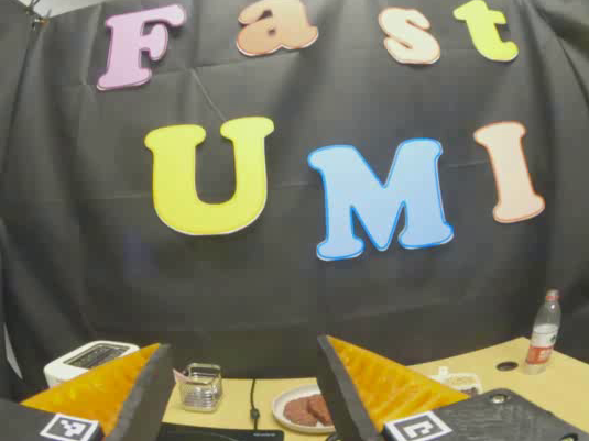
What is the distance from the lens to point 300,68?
95.1cm

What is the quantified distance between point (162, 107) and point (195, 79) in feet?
0.455

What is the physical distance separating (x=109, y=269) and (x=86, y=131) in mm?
481

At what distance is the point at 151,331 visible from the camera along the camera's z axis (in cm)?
87.7

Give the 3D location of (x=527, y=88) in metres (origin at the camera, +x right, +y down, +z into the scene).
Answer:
(0.838, -0.466, 0.948)

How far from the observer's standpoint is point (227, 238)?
2.953 feet

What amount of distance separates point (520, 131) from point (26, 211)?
156.4 centimetres

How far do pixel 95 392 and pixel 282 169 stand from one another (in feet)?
2.793

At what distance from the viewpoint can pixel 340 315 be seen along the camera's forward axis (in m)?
0.892

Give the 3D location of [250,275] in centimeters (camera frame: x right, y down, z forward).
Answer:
(-11.0, 16.4, 89.8)

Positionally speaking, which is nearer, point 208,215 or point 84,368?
point 84,368

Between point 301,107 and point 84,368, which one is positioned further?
point 301,107

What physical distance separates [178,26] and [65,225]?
0.825 meters

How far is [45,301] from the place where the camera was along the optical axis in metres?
0.835

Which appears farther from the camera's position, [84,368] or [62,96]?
[62,96]

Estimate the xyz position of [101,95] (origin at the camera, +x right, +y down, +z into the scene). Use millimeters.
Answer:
(-599, -434, 913)

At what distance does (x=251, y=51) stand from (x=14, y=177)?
88.2cm

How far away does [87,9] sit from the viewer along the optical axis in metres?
0.961

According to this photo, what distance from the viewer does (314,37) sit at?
0.959 metres

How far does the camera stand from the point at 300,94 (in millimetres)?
941

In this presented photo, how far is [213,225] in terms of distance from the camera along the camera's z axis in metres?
0.895
